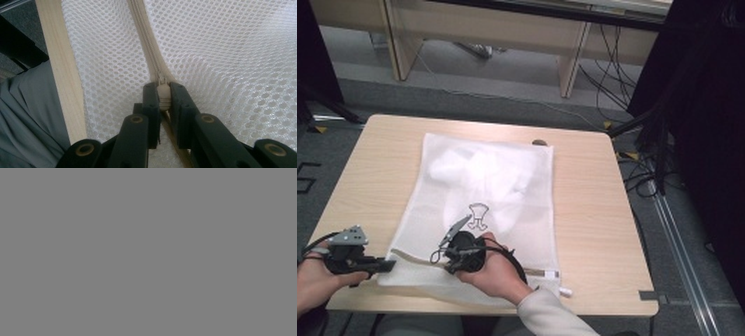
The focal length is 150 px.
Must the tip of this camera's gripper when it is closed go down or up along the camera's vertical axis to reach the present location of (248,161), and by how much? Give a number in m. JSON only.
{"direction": "down", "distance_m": 0.017}

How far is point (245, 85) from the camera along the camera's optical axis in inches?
4.33

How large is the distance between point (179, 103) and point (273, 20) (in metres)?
0.109

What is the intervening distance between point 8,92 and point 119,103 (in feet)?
0.715

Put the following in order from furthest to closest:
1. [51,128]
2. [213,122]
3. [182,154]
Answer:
[51,128], [182,154], [213,122]

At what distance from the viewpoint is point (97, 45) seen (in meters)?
0.108

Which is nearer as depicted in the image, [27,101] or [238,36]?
[238,36]

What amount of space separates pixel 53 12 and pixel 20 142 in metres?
0.166

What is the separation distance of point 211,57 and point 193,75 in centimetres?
1.9

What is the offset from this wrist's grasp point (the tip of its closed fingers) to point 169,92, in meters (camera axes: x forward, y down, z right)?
(-0.023, -0.002, 0.004)

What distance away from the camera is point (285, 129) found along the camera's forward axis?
0.331 feet

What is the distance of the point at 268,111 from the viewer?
10.6 centimetres

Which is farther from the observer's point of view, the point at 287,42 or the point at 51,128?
the point at 51,128

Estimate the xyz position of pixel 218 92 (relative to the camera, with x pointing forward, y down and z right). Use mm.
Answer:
(96, 5, 45)

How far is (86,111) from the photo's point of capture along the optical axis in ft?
0.311

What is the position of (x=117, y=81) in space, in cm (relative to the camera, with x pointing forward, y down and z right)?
(9.8, -0.1, -2.0)

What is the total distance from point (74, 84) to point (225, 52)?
5.17 inches

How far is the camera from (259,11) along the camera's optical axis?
0.132m

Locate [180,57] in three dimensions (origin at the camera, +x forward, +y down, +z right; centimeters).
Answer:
(10.7, -1.8, 2.3)

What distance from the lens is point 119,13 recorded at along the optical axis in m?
0.121

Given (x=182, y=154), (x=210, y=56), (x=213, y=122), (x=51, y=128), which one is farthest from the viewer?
(x=51, y=128)

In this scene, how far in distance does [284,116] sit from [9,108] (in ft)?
0.984

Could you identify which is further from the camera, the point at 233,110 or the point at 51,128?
the point at 51,128

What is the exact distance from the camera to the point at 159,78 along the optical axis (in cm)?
9.7

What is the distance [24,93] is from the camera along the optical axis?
21.4 centimetres

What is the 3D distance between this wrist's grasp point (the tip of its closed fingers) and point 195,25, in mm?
59

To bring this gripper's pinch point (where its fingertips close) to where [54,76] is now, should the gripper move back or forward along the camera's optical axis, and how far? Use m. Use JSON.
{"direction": "forward", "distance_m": 0.035}
